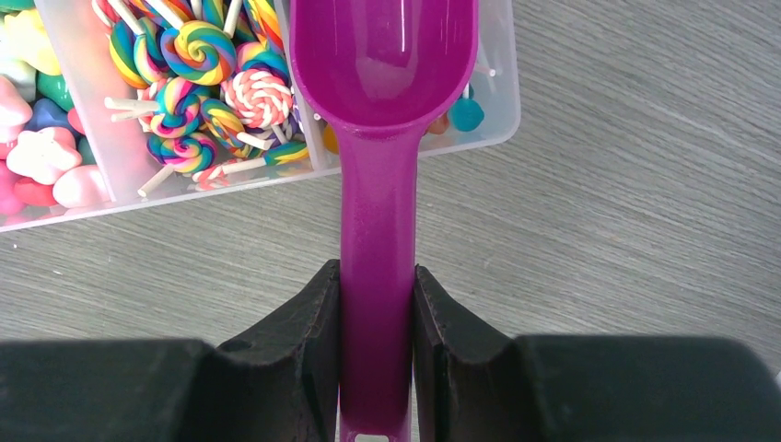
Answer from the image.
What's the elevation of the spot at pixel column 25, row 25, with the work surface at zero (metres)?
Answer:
0.03
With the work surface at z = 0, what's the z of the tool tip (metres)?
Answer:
0.06
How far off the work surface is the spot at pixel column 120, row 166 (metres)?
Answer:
0.05
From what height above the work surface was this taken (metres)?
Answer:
0.20
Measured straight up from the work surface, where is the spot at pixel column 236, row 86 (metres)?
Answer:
0.04
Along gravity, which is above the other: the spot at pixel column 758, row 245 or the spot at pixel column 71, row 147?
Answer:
spot at pixel column 71, row 147
